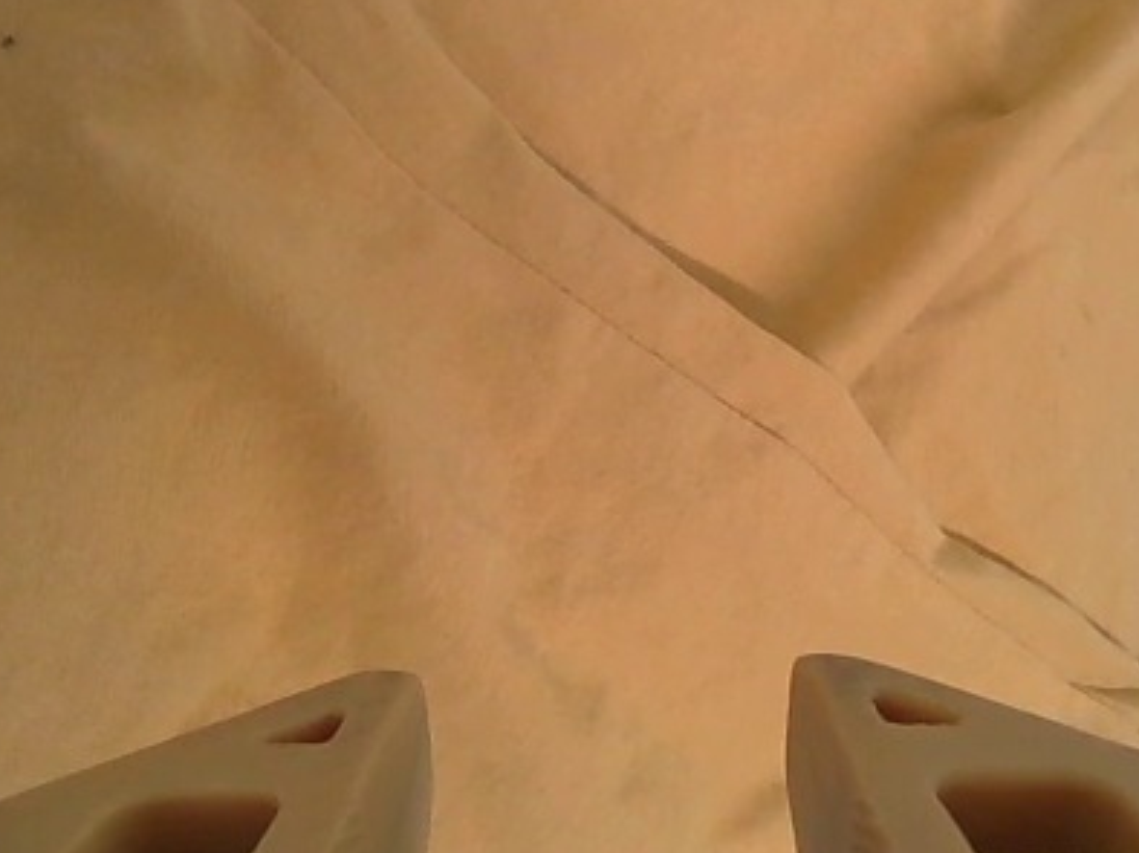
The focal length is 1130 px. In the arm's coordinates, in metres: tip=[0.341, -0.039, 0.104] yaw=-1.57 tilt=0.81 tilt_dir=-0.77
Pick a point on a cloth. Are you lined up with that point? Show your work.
Cloth: pixel (591, 169)
Where the gripper would land if it went straight down: (244, 578)
Gap right in the image ≈ 0.059 m
Gap up in the image ≈ 0.067 m
Image right, in the arm's axes = (cos(yaw), sin(yaw)) = (cos(-1.57), sin(-1.57)) = (0.001, -1.000)
Image up, in the arm's axes = (-sin(yaw), cos(yaw)) = (1.000, 0.001)
Move = gap right × image right + gap up × image up = 0.059 × (0.001, -1.000) + 0.067 × (1.000, 0.001) = (0.067, -0.059) m
New position = tip + move = (0.341, -0.039) + (0.067, -0.059) = (0.408, -0.098) m
Length of the move = √(0.067² + (-0.059)²) = 0.089 m
Lined up (within 0.02 m)? 0.089 ≥ 0.02, so no
